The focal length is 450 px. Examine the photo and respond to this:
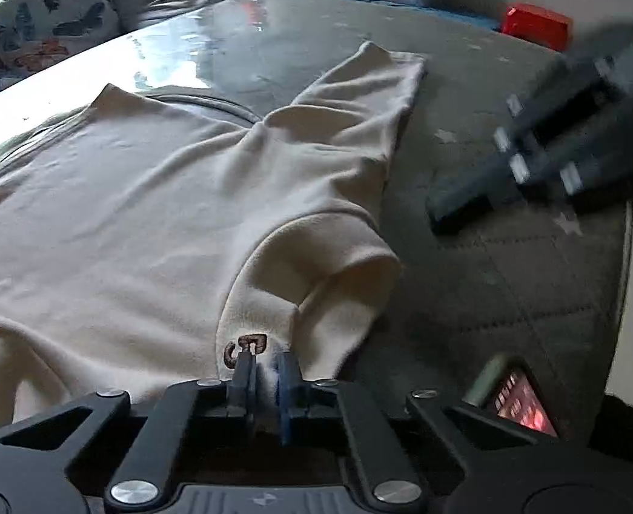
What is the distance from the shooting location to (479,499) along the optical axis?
0.06m

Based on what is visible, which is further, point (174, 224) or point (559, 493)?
point (174, 224)

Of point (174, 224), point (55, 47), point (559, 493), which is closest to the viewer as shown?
point (559, 493)

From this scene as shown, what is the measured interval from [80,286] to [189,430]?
17.5 cm

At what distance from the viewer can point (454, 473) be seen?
0.07 meters

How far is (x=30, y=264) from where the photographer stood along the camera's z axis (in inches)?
9.11

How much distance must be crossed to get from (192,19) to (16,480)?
2.384 feet

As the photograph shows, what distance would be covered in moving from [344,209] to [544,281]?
0.12 metres

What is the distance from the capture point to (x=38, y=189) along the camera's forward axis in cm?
28.8

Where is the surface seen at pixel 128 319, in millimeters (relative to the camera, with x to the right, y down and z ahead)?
(-91, 31, 204)

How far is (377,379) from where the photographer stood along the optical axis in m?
0.18

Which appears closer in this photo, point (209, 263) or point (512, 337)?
point (512, 337)

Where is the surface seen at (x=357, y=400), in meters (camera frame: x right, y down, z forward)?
(0.010, 0.032, 0.097)

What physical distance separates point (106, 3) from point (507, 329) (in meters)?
1.98

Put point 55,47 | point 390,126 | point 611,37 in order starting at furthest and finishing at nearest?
point 55,47, point 390,126, point 611,37

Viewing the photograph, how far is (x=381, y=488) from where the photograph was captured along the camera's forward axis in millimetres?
62

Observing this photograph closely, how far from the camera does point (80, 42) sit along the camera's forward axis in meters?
1.48

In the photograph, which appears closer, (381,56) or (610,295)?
(610,295)

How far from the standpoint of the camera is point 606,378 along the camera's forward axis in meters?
0.18

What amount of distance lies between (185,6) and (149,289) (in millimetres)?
1886

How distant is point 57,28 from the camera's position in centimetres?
139.4

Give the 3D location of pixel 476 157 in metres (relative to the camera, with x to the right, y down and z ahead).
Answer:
(0.122, -0.075, 0.320)

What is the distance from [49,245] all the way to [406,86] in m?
0.33
